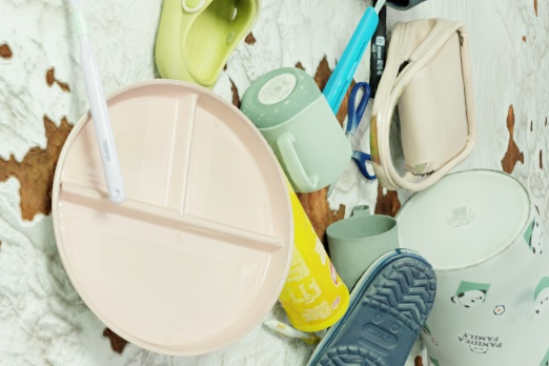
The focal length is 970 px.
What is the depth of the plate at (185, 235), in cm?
79.9
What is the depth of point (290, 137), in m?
0.922
